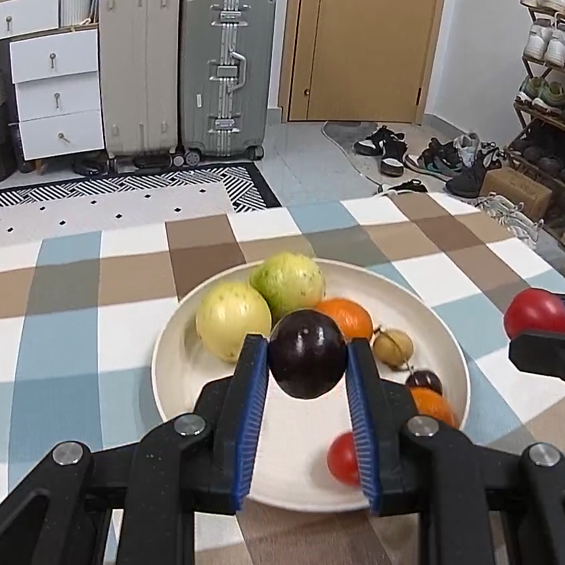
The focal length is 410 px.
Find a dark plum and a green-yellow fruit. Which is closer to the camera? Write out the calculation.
Dark plum: pixel (308, 345), depth ≈ 11.7 cm
Green-yellow fruit: pixel (231, 313), depth ≈ 28.9 cm
Compare the depths: 11.7 < 28.9
Answer: dark plum
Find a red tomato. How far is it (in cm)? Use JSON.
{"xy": [341, 458], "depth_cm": 22.4}
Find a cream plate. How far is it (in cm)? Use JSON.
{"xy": [290, 479], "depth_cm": 23.2}
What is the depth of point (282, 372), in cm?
11.8
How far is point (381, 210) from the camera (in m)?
0.557
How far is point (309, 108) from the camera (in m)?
2.481
